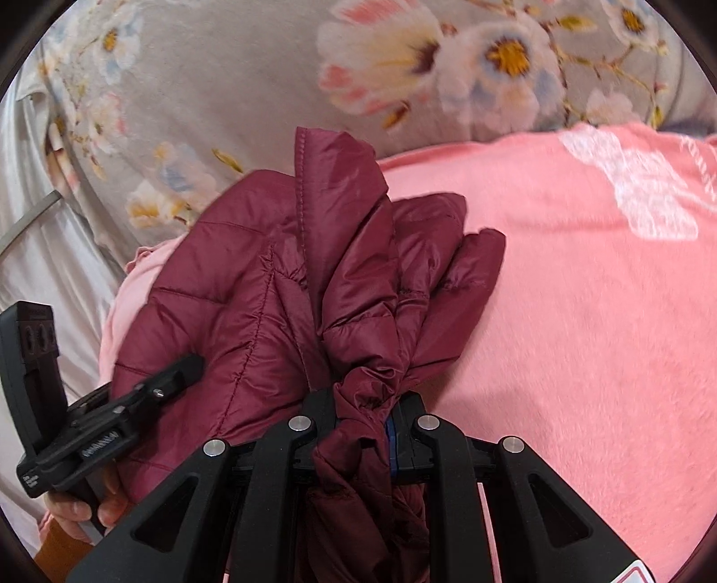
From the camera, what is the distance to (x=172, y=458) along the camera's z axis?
0.110 metres

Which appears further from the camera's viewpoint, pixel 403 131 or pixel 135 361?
pixel 403 131

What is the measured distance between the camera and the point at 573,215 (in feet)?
0.652

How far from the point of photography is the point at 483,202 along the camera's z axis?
10.04 inches

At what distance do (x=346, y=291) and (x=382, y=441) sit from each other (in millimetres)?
54

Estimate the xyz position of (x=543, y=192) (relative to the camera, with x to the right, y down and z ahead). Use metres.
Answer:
(0.195, -0.115, 0.232)

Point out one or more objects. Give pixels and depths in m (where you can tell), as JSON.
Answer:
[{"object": "pink blanket", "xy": [583, 336], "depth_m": 0.137}, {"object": "jacket", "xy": [251, 305]}]

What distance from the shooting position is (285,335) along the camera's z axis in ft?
0.436

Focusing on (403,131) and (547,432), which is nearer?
(547,432)

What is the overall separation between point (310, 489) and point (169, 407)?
11.6 cm

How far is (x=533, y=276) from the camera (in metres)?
0.186

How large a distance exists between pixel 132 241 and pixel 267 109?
519mm

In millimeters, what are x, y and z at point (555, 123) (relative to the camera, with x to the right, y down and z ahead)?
(322, -292, 300)

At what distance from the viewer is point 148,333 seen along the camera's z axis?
14.4 cm

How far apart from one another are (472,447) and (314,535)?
55 millimetres

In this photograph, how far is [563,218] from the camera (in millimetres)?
202

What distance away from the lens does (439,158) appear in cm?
36.0

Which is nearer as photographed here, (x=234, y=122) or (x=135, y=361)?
(x=135, y=361)
